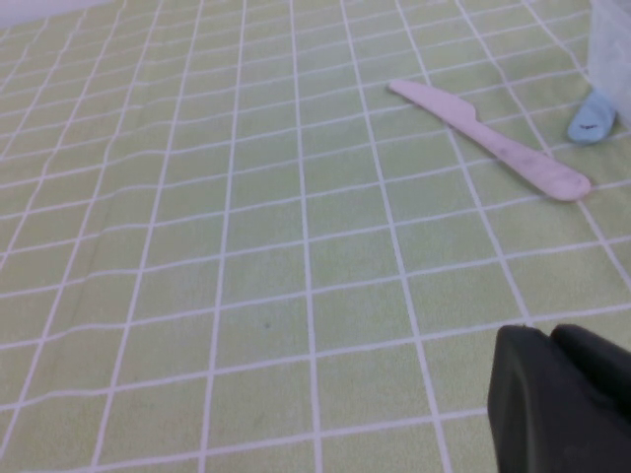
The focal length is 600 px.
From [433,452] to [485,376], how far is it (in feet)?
0.150

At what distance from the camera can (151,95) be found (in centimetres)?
54.9

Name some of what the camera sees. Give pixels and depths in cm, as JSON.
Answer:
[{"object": "pink knife", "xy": [490, 141], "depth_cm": 38.5}]

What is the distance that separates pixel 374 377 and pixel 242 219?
0.154m

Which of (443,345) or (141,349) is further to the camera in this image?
(141,349)

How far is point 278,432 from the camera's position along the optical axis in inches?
10.60

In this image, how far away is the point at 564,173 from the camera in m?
0.346

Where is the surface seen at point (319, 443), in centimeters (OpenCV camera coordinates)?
(0.1, 8.7, 26.0)

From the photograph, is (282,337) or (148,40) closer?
(282,337)

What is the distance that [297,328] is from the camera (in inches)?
12.24

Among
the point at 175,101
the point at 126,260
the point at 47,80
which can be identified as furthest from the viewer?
the point at 47,80

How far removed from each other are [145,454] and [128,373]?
2.02 inches

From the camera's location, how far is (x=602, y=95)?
1.268ft

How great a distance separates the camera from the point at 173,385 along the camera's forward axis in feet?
0.991

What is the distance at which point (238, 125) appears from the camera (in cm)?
47.6

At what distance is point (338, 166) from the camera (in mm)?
407

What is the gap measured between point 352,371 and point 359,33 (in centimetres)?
36.5

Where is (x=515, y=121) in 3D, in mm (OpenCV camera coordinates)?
(130, -80, 399)
